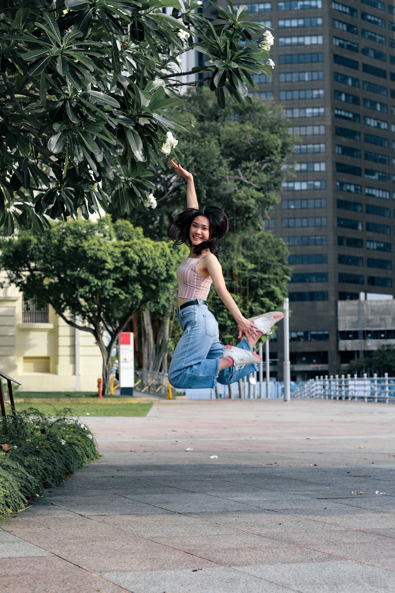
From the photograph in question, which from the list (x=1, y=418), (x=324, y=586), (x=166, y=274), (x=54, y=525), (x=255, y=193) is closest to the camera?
(x=324, y=586)

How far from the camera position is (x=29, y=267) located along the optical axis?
1100 inches

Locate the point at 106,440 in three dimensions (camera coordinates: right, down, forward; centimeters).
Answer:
(-139, 221, 1191)

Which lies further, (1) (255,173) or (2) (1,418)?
(1) (255,173)

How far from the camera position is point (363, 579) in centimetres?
377

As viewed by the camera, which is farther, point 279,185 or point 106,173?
point 279,185

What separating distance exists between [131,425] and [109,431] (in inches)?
81.5

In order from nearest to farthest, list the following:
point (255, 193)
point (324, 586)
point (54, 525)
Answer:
point (324, 586)
point (54, 525)
point (255, 193)

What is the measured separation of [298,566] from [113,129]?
356 cm

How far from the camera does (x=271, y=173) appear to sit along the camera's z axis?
116 feet

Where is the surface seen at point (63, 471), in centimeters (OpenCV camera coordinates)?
(-126, 165, 734)

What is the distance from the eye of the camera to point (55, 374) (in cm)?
3269

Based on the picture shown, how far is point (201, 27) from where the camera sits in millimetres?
6855

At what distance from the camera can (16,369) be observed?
31922mm

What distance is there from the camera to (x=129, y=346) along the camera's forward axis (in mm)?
29391

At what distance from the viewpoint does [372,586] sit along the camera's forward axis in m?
3.65

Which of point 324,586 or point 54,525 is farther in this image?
point 54,525

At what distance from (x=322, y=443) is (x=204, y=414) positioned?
10.1 metres

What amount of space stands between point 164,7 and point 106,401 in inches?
830

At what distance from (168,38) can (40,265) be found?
21571 millimetres

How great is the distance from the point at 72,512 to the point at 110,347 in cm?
2417

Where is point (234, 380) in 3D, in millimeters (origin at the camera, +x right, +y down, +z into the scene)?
(280, 631, 5852)

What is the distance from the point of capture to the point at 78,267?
27469 millimetres
